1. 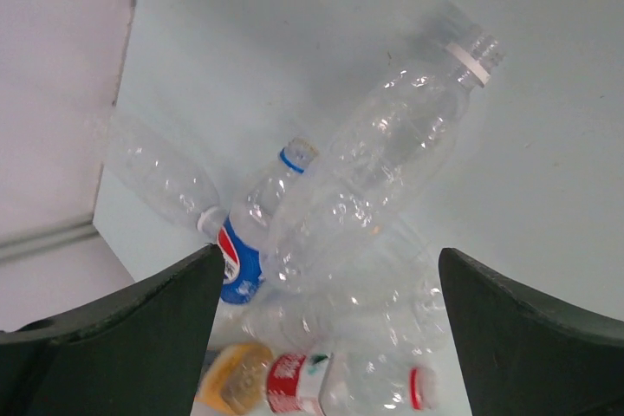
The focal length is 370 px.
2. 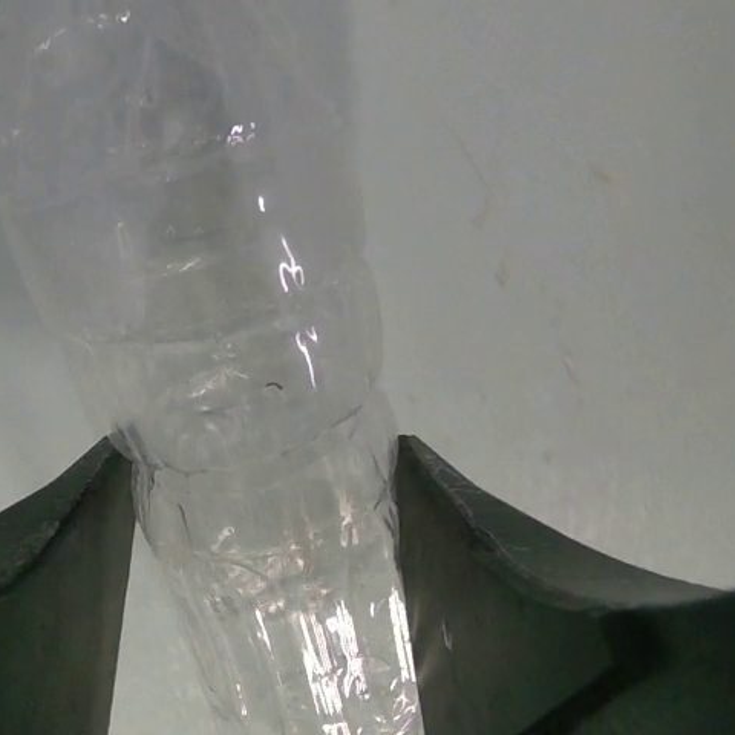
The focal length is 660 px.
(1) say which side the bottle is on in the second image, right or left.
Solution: left
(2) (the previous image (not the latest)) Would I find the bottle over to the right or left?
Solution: left
